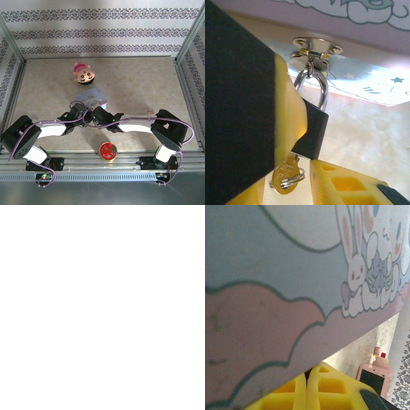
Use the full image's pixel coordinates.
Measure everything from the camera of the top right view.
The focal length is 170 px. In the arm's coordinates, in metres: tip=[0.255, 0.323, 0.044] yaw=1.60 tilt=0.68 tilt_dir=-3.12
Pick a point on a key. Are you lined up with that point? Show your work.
Key: at (283, 174)
Spot straight below the gripper: (289, 165)
Error right in the image ≈ -0.003 m
Error up in the image ≈ -0.004 m
Image right, in the arm's axes = (cos(yaw), sin(yaw)) = (cos(1.60), sin(1.60)) = (-0.029, 1.000)
Image up, in the arm's axes = (-sin(yaw), cos(yaw)) = (-1.000, -0.029)
Move = error right × image right + error up × image up = -0.003 × (-0.029, 1.000) + (-0.004) × (-1.000, -0.029) = (0.004, -0.003) m
Target = tip + move = (0.255, 0.323) + (0.004, -0.003) = (0.259, 0.320) m
Distance to move = √(0.004² + (-0.003)²) = 0.005 m
Lined up (within 0.02 m)? 0.005 < 0.02, so yes
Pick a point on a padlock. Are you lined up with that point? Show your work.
Padlock: at (312, 132)
Spot straight below the gripper: (289, 165)
Error right in the image ≈ 0.013 m
Error up in the image ≈ 0.018 m
Image right, in the arm's axes = (cos(yaw), sin(yaw)) = (cos(1.60), sin(1.60)) = (-0.029, 1.000)
Image up, in the arm's axes = (-sin(yaw), cos(yaw)) = (-1.000, -0.029)
Move = error right × image right + error up × image up = 0.013 × (-0.029, 1.000) + 0.018 × (-1.000, -0.029) = (-0.018, 0.012) m
Target = tip + move = (0.255, 0.323) + (-0.018, 0.012) = (0.237, 0.335) m
Distance to move = √((-0.018)² + 0.012²) = 0.022 m
Lined up (within 0.02 m)? 0.022 ≥ 0.02, so no
